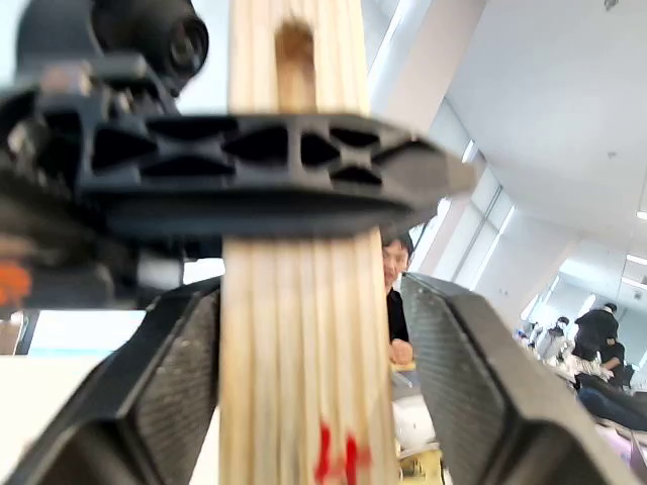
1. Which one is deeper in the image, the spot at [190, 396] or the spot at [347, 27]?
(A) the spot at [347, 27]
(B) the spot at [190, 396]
(A)
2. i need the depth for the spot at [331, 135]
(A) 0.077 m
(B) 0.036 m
(A)
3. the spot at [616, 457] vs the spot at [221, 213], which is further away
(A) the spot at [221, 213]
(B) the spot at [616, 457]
(A)
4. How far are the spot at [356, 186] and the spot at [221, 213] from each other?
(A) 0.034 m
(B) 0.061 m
(A)
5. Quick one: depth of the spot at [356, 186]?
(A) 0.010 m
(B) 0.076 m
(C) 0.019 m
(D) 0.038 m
(B)
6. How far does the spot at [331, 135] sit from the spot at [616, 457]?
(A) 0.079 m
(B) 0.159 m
(A)
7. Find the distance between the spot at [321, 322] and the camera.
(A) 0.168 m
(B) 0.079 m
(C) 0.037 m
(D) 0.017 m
(B)
